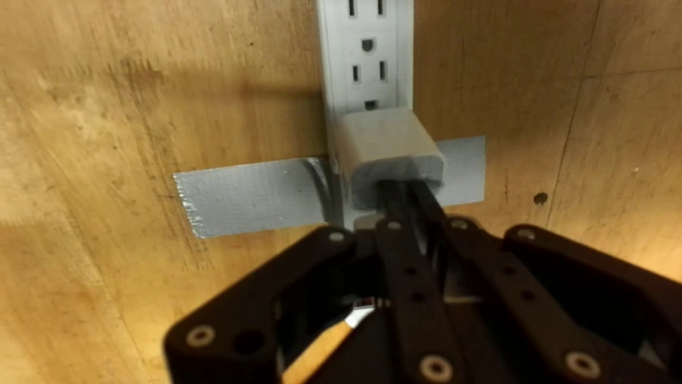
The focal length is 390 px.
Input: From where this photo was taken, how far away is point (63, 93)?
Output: About 20.3 cm.
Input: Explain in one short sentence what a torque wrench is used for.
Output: A torque wrench is used to tighten bolts or nuts to a specific torque.
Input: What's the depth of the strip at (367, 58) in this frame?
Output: About 18.5 cm.
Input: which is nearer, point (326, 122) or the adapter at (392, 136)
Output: The adapter at (392, 136).
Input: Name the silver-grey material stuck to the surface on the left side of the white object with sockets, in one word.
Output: Tape
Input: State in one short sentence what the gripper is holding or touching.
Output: The gripper is at the white adapter plugged into the outlets.
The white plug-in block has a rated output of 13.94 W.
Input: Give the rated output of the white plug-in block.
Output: 13.94 W
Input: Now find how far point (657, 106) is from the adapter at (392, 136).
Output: About 19.6 cm.
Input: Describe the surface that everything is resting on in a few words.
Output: A worn wooden surface
